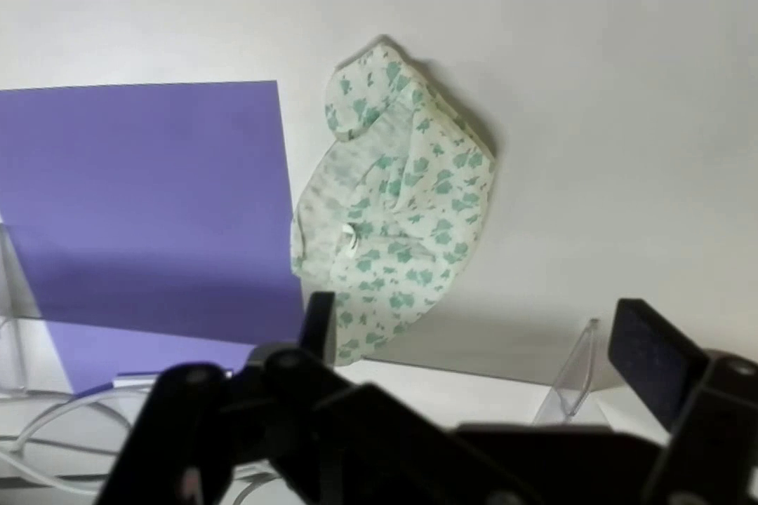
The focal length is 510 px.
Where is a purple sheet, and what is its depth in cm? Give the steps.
Pixel: (139, 203)
Opposite edges: (13, 243), (291, 210)
Span in pixels = sqrt((291 - 13)^2 + (243 - 210)^2) = 280 px
Physical span ≈ 25.7 cm
Distance = focal length * physical span / span in pixels = 510 * 25.7 / 280 = 46.8 cm
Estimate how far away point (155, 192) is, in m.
0.467
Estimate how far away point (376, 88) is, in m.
0.426
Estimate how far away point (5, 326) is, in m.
0.509
